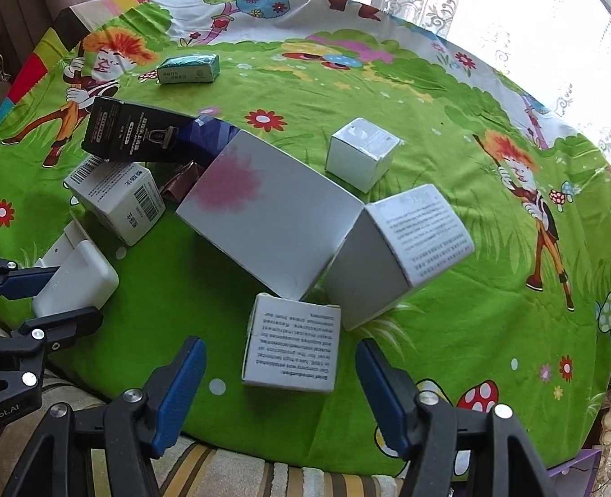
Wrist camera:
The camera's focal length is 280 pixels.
the point at column 337, row 495 camera range:
10.5 cm
range the point at column 282, row 212 to the point at column 245, row 215:
2.1 cm
nearest pick (the point at column 431, row 142, the point at column 197, row 480):
the point at column 197, row 480
spatial distance the point at column 431, row 142 to the point at column 511, row 211:
11.8 cm
the point at column 511, row 211 depth from viewpoint:
24.5 cm
the point at column 411, row 66 or the point at column 282, row 212 nearer camera:
the point at column 282, row 212
